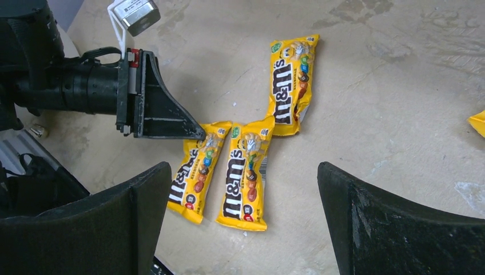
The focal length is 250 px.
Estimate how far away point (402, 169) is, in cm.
24.5
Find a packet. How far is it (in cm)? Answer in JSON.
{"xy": [191, 181], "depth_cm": 30.8}
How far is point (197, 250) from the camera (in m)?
0.310
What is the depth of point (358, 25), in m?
0.295
